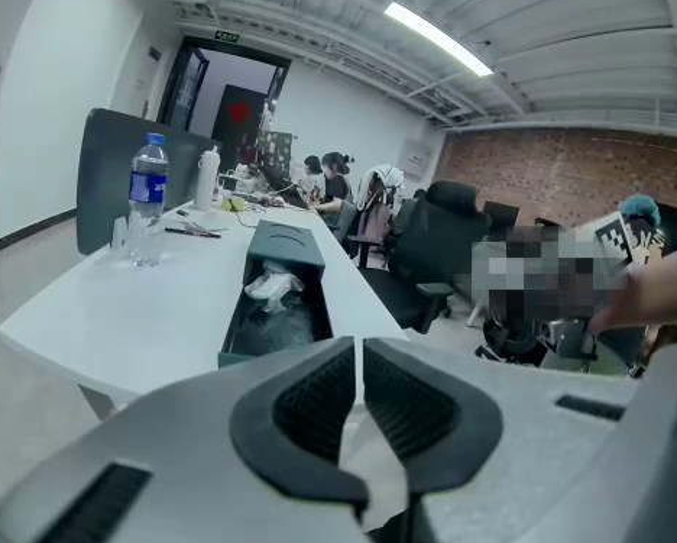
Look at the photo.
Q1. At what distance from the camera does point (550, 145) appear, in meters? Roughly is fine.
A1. 1.7

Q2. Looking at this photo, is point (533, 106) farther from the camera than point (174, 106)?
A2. no

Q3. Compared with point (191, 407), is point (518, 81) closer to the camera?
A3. no

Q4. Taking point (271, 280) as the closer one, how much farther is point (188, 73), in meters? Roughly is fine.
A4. 1.9

